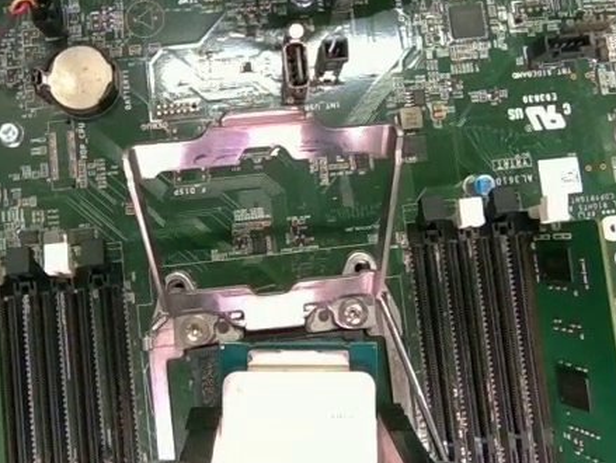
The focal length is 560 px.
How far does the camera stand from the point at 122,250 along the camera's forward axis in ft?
0.543

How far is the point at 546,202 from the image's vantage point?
0.516 ft

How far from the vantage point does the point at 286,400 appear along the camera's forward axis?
0.509ft

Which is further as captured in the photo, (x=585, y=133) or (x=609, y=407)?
(x=585, y=133)

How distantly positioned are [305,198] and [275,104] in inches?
1.21

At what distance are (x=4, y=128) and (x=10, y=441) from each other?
93mm

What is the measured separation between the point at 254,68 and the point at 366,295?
0.078 meters

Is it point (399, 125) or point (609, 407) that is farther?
point (399, 125)

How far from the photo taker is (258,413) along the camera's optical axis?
15.4 centimetres

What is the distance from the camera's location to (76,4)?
0.548ft

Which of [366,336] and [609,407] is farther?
[366,336]

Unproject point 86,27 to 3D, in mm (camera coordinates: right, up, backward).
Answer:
(-70, 64, -167)

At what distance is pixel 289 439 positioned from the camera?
15.4 cm

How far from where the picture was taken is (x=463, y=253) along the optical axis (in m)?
0.171

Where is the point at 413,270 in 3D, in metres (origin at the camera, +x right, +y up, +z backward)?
(0.032, -0.012, -0.172)

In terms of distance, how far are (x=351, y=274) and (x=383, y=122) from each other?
4.8 centimetres

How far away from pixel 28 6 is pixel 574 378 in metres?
0.183

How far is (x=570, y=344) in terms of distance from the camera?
0.520 feet

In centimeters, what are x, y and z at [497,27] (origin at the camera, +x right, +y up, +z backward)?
(6.1, 6.6, -18.0)

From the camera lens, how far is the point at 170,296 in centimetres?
16.4

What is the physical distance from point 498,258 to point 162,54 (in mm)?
121
